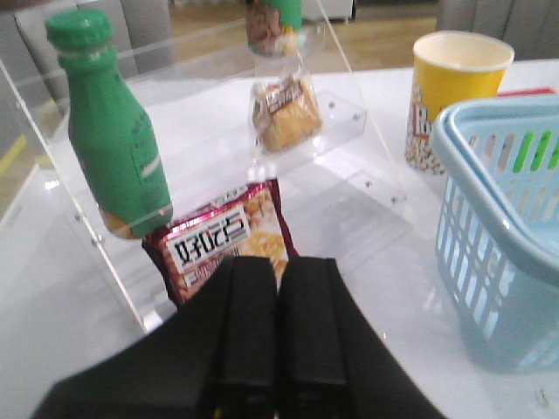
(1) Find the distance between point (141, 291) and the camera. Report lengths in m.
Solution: 0.487 meters
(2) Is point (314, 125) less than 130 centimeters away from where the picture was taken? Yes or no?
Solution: yes
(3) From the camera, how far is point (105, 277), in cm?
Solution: 50.6 centimeters
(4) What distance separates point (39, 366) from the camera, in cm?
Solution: 42.3 centimeters
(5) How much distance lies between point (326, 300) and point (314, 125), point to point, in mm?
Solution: 429 millimeters
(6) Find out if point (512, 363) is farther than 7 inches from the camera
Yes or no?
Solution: yes
